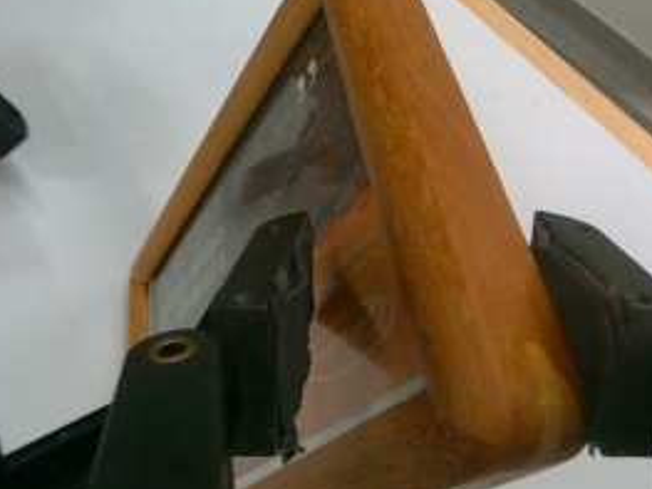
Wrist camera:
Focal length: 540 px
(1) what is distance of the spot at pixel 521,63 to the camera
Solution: Maybe 0.381 meters.
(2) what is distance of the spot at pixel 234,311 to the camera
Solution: Maybe 0.073 meters.
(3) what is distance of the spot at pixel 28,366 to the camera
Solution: Maybe 0.223 meters.
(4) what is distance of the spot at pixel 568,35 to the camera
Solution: Maybe 1.646 meters.
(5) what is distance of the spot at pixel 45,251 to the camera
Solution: Maybe 0.248 meters.
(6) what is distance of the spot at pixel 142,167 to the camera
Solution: Maybe 0.280 meters.
